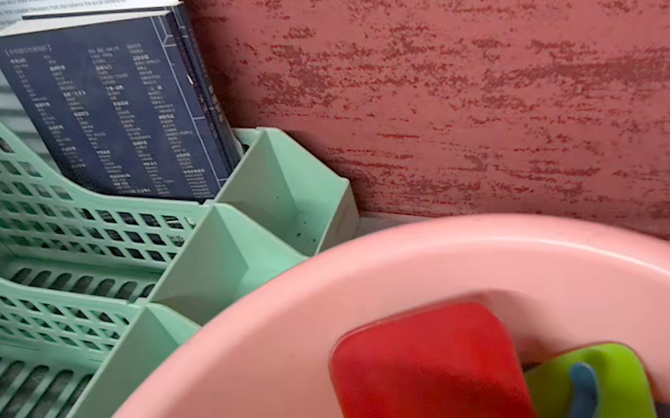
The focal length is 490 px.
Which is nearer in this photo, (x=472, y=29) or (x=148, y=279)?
(x=472, y=29)

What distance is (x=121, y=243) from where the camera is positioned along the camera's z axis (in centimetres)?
43.1

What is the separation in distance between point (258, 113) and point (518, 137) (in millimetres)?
221

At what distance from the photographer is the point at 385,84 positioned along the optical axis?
1.222 ft

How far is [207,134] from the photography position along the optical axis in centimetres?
38.0

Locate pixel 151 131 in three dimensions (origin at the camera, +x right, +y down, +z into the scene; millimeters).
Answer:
(-130, -51, 388)

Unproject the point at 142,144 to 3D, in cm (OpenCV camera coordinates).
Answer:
(-13.9, -4.3, 39.4)

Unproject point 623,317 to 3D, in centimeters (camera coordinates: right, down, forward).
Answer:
(9.0, 3.1, 13.9)

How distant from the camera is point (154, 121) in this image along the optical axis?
38.2 centimetres

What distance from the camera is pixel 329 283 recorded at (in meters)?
0.157

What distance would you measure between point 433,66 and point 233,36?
0.158 meters

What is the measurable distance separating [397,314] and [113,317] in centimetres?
23.0

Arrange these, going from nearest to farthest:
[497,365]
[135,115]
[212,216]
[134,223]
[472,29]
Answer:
1. [497,365]
2. [472,29]
3. [212,216]
4. [135,115]
5. [134,223]

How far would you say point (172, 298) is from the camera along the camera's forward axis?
0.320 meters

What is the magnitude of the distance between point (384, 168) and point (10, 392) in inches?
12.77

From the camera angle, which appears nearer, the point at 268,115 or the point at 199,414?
the point at 199,414

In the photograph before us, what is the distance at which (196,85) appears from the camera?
1.206 ft

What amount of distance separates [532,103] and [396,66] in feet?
0.331

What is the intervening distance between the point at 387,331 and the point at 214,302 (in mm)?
221

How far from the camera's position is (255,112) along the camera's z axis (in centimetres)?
44.4

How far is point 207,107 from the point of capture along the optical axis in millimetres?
375

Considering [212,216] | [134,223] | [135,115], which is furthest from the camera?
[134,223]
